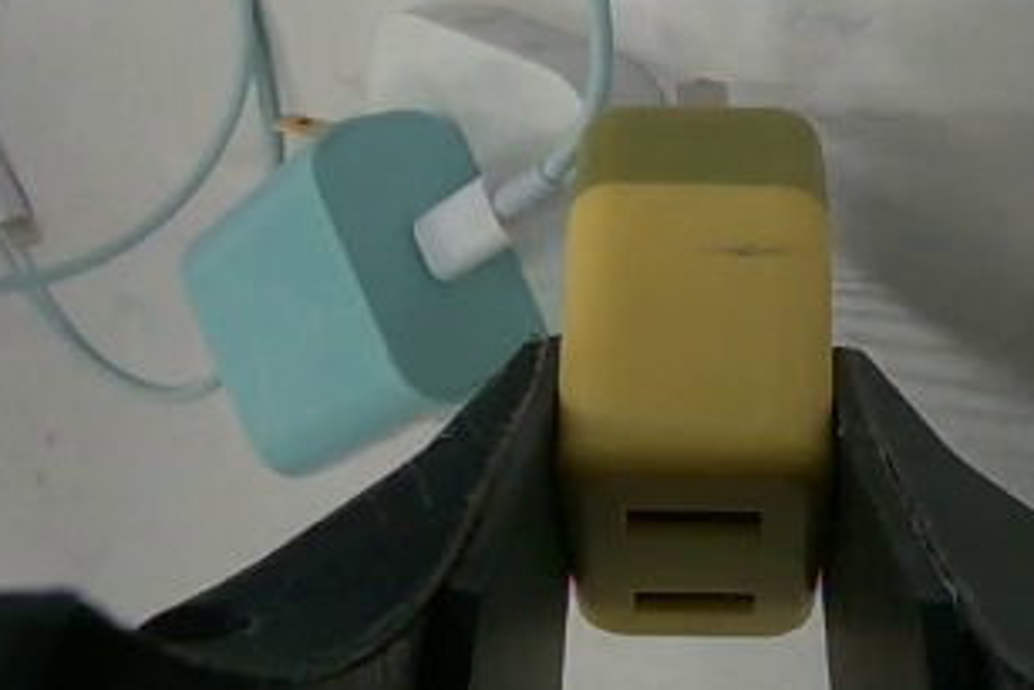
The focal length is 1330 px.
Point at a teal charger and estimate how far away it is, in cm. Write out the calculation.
Position in the image: (335, 341)
Edge pixels: (294, 155), (416, 418)
Size in the image = √((416 − 294)² + (418 − 155)²) = 290 px
Real size ≈ 3.9 cm
Distance from the camera = focal length × real size ÷ size in the image = 1330 × 3.9 ÷ 290 = 17.9 cm
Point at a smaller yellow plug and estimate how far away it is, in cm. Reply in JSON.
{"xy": [695, 385], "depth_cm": 12.2}
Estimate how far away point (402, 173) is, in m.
0.182
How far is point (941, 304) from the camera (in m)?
0.171
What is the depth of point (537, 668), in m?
0.041
